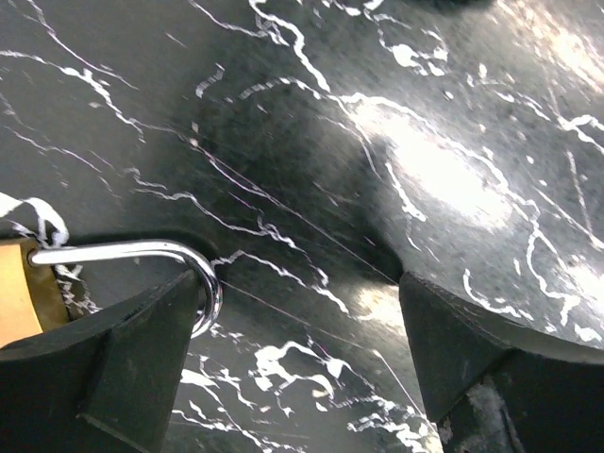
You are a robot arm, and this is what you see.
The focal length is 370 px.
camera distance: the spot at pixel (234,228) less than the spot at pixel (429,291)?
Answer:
No
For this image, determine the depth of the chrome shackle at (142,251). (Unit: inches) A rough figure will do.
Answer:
6 in
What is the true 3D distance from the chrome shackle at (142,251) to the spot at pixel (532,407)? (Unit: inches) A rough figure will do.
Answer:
5 in
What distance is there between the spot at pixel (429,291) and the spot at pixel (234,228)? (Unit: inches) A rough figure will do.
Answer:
3 in
